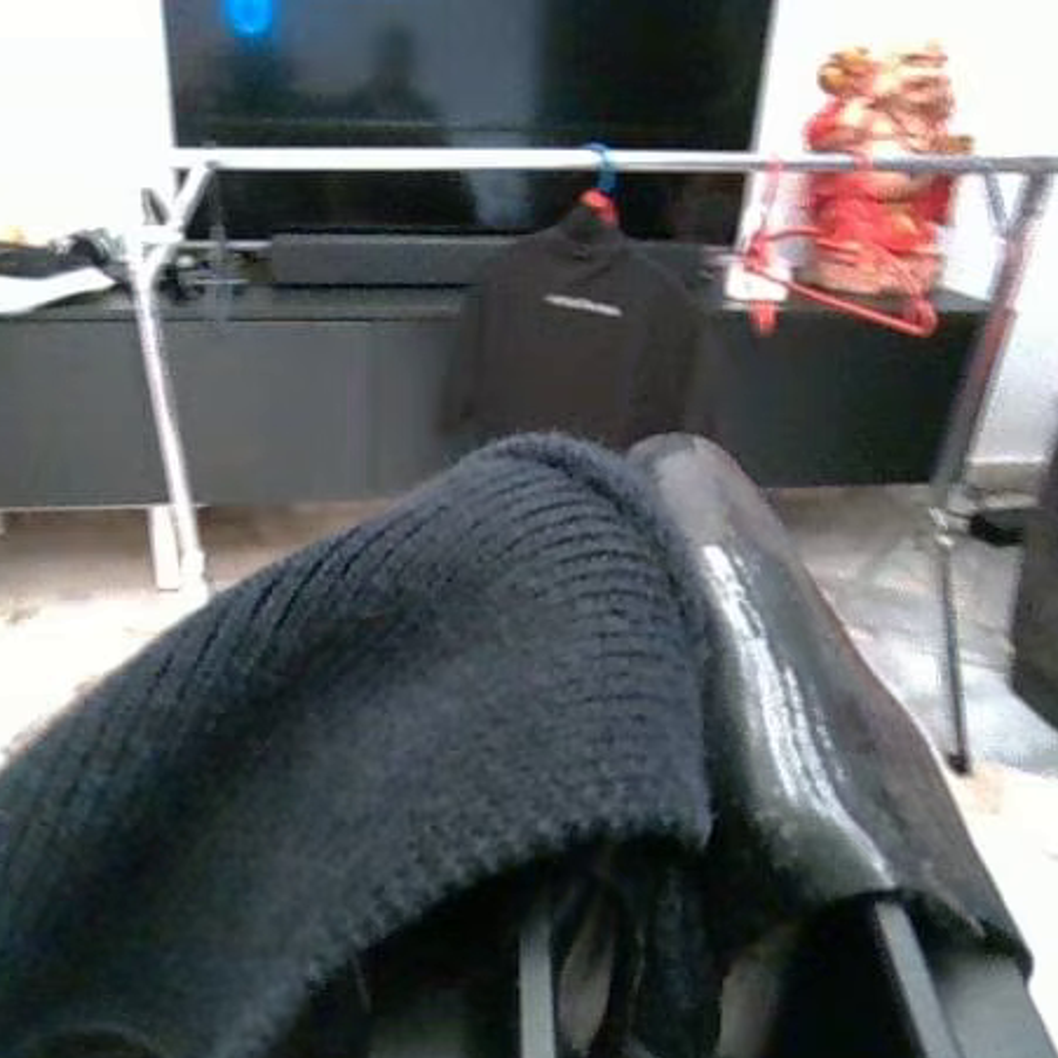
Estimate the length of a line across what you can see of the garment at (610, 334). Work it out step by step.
Actual span: about 28.0 cm
Opposite edges: (462, 312), (694, 347)
Span in pixels = sqrt((694 - 462)^2 + (347 - 312)^2) = 235 px
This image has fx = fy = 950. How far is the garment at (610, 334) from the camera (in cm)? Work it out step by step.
Depth = focal length * actual span / span in pixels = 950 * 28.0 / 235 = 113.2 cm
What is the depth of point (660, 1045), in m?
0.07
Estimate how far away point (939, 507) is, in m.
1.28
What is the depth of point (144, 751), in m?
0.06
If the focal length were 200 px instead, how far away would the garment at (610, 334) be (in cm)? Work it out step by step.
Depth = focal length * actual span / span in pixels = 200 * 28.0 / 235 = 23.8 cm
